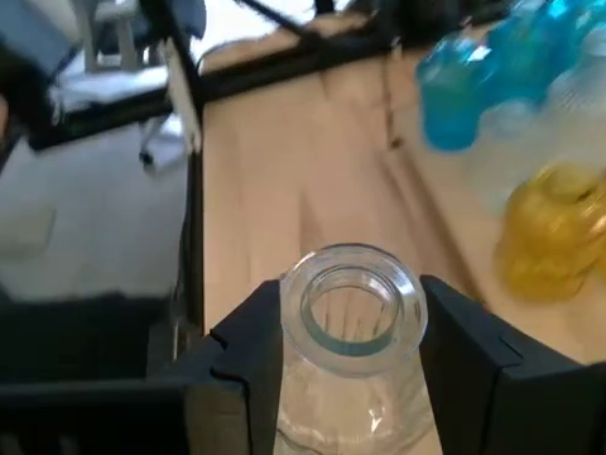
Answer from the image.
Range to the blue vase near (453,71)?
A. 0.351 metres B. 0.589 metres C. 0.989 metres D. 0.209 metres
A. 0.351 metres
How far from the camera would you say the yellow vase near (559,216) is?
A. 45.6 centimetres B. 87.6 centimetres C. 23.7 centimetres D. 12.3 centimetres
C. 23.7 centimetres
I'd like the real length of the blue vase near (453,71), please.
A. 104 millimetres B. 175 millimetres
A. 104 millimetres
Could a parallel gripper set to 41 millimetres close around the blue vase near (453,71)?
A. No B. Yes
A. No
